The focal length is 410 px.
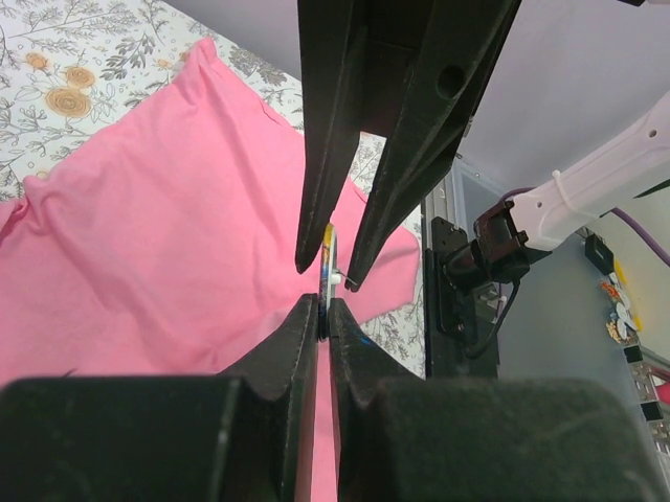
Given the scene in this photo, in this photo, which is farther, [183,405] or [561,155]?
[561,155]

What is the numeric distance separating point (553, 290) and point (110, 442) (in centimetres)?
84.2

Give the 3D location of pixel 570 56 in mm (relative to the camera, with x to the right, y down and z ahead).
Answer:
(370, -301, 617)

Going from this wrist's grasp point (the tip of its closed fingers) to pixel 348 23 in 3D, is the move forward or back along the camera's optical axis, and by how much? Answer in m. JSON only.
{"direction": "back", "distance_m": 0.021}

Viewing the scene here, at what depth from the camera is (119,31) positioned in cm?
49.4

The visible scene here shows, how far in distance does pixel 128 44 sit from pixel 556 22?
22.89 inches

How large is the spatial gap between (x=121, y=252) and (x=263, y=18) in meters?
0.428

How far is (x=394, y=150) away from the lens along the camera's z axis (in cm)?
13.7

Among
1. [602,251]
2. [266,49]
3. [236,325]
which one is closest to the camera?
[236,325]

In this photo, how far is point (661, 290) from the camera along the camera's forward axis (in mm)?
1013

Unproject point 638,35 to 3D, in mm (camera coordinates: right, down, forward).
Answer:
(444, -314, 580)

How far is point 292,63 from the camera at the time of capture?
648mm

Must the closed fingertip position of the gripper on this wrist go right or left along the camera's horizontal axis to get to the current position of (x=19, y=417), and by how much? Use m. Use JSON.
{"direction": "left", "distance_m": 0.023}

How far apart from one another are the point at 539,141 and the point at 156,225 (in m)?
0.679

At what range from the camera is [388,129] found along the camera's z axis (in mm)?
189

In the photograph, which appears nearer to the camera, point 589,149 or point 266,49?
point 266,49

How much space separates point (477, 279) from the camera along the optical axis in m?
0.560

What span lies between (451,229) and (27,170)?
0.549 meters

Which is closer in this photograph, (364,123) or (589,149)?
(364,123)

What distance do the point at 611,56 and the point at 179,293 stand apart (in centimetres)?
69.4

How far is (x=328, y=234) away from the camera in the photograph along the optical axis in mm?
149

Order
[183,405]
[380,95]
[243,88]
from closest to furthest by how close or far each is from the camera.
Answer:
[183,405]
[380,95]
[243,88]

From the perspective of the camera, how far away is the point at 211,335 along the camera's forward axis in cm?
37.9

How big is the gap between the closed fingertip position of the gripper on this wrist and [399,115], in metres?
0.070

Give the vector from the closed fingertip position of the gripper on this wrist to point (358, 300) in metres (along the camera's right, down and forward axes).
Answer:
(0.039, 0.036, 0.339)

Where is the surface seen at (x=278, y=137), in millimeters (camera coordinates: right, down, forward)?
(-64, -158, 554)

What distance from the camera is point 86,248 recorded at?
0.344 meters
